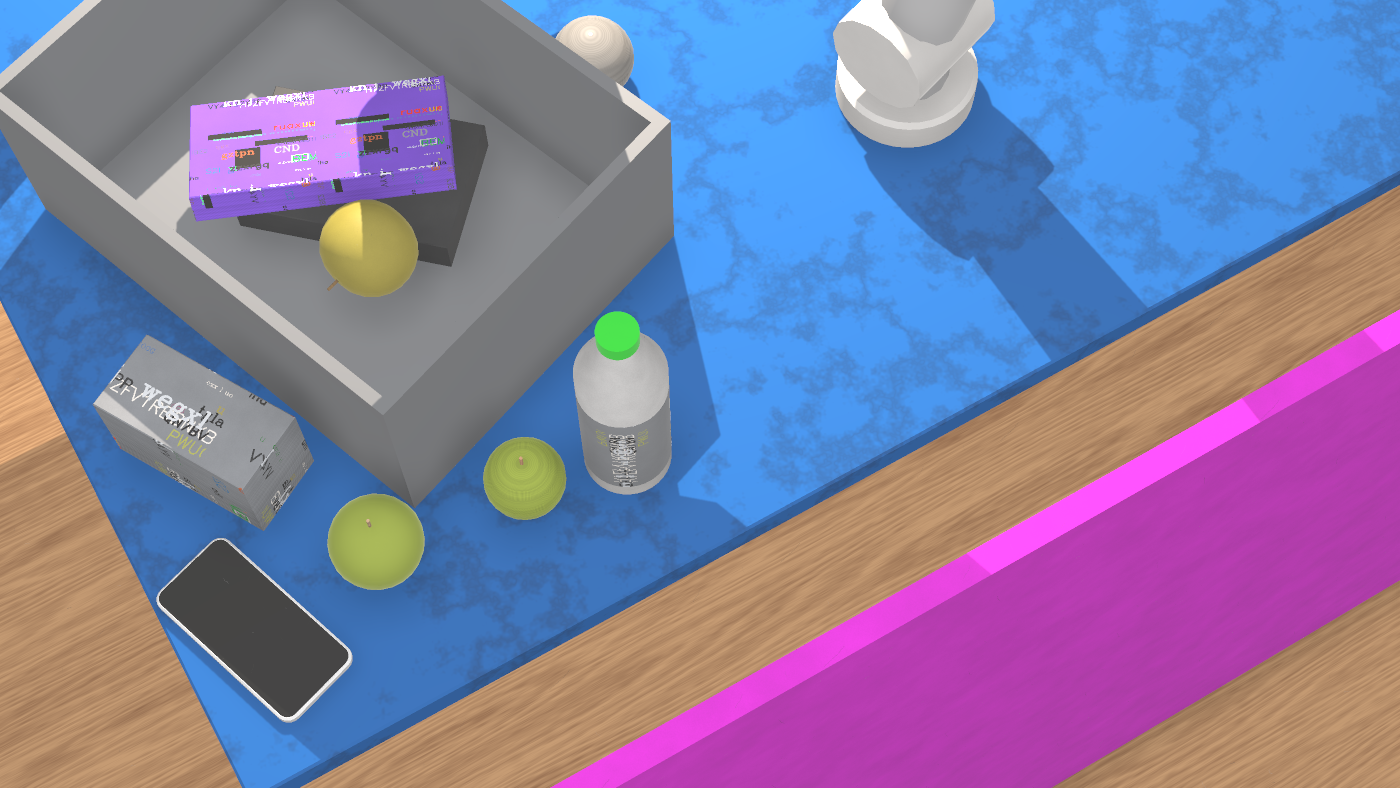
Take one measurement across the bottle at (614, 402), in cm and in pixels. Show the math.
Actual size ≈ 6.4 cm
Endpoints: (577, 404), (669, 400)
Size in the image = sqrt((669 - 577)^2 + (404 - 400)^2) = 92 px
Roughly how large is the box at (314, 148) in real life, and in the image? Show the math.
Actual size ≈ 19.7 cm
Endpoints: (189, 164), (450, 132)
Size in the image = sqrt((450 - 189)^2 + (164 - 132)^2) = 263 px
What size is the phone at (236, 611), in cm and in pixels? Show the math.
Actual size ≈ 14.3 cm
Endpoints: (186, 565), (323, 692)
Size in the image = sqrt((323 - 186)^2 + (692 - 565)^2) = 187 px
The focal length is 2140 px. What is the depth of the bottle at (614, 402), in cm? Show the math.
Distance = focal length * actual size / size in the image = 2140 * 6.4 / 92 = 148.9 cm
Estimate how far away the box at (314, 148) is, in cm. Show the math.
Distance = focal length * actual size / size in the image = 2140 * 19.7 / 263 = 160.3 cm
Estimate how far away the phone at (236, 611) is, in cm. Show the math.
Distance = focal length * actual size / size in the image = 2140 * 14.3 / 187 = 163.6 cm
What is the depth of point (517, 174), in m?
1.705
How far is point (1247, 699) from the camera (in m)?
2.325
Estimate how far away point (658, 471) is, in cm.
157.9
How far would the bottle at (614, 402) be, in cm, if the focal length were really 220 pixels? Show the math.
Distance = focal length * actual size / size in the image = 220 * 6.4 / 92 = 15.3 cm
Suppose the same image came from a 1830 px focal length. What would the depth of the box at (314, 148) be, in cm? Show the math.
Distance = focal length * actual size / size in the image = 1830 * 19.7 / 263 = 137.1 cm
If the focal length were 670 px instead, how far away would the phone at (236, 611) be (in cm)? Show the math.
Distance = focal length * actual size / size in the image = 670 * 14.3 / 187 = 51.2 cm
